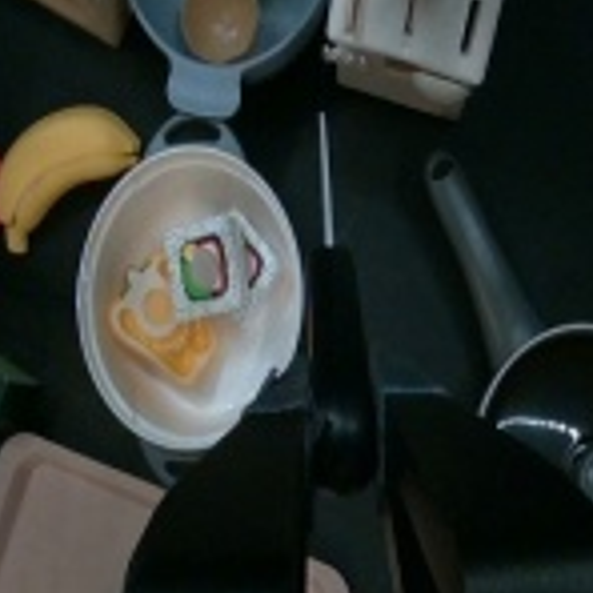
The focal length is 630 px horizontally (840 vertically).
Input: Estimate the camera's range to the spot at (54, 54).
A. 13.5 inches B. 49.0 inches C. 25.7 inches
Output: A
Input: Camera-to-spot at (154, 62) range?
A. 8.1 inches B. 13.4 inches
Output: B
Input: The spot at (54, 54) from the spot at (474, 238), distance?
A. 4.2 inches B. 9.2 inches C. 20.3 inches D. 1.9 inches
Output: B
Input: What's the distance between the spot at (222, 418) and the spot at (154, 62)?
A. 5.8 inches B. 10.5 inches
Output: A
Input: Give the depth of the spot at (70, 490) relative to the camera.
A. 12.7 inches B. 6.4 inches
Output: A
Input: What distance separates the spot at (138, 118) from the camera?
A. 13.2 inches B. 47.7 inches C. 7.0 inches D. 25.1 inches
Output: A
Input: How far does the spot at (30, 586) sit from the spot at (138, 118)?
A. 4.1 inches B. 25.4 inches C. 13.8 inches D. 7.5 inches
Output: D
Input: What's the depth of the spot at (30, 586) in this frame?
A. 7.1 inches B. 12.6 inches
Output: B
